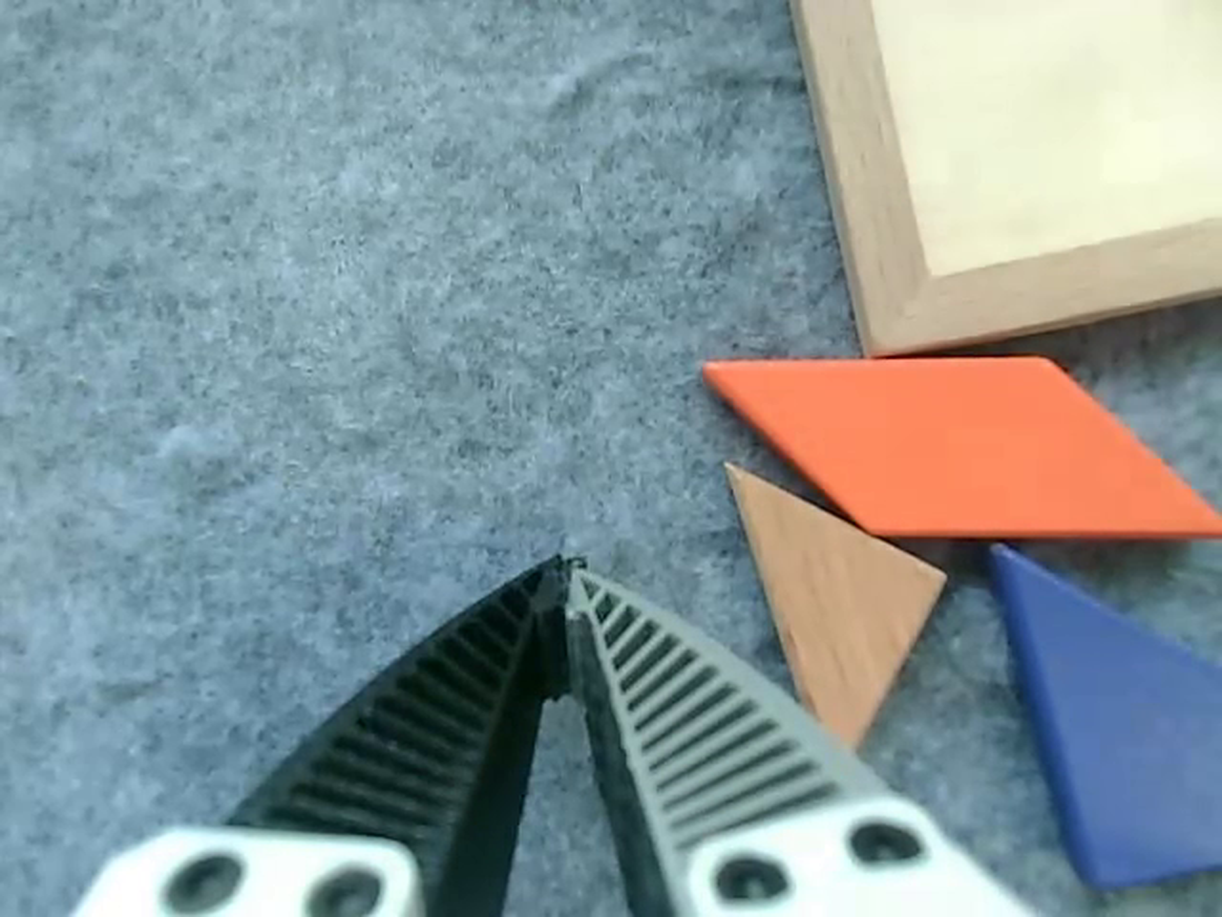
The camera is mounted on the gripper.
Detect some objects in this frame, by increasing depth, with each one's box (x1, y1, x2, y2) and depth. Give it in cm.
blue triangle block: [991, 544, 1222, 888], 11.4 cm
orange parallelogram block: [705, 357, 1222, 539], 11.9 cm
brown wooden triangle: [726, 464, 945, 747], 12.0 cm
wooden tray: [792, 0, 1222, 355], 12.6 cm

